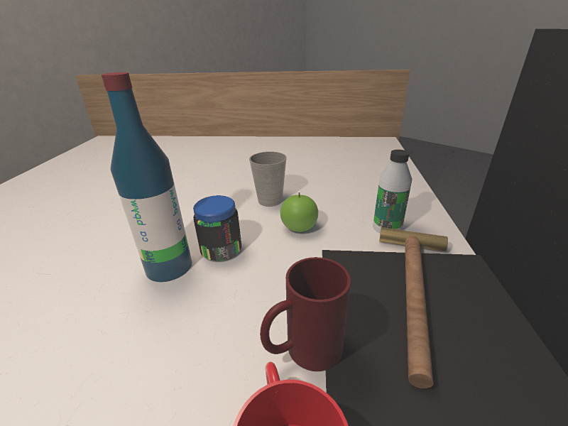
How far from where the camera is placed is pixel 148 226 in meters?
0.441

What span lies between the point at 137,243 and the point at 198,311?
0.452 ft

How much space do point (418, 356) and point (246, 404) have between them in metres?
0.200

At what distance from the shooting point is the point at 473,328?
0.405 metres

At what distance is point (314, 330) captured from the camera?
12.74 inches

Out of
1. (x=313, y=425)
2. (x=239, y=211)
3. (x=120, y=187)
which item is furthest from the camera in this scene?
(x=239, y=211)

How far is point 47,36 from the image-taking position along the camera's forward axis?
2071 millimetres

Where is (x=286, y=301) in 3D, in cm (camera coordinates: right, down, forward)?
(0.3, 9.2, 32.4)

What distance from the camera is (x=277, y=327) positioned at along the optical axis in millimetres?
415

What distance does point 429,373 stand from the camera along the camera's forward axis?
1.082 feet

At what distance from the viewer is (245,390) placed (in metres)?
0.343

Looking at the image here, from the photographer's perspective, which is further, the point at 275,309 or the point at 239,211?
the point at 239,211

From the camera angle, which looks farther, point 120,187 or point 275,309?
point 120,187

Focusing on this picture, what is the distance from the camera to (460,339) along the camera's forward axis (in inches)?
15.38

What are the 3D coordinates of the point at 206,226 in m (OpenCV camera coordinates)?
(-0.123, 0.021, 0.494)

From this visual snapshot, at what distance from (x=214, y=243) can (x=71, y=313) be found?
0.223 meters

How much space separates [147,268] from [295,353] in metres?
0.272

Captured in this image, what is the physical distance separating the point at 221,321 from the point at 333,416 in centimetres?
20.9

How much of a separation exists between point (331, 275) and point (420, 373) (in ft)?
0.443

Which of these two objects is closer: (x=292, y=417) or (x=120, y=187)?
(x=292, y=417)

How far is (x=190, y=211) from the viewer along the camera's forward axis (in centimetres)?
68.4

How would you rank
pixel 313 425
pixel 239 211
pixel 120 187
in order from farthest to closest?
pixel 239 211, pixel 120 187, pixel 313 425

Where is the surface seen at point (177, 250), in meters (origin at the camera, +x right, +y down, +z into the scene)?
(-0.166, 0.058, 0.482)
